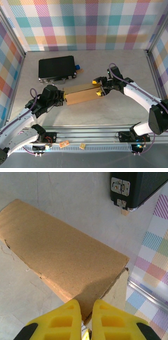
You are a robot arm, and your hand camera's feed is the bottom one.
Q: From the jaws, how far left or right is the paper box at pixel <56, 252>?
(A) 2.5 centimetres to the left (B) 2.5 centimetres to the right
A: (A) 2.5 centimetres to the left
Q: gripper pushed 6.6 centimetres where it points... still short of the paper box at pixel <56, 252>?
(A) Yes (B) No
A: (B) No
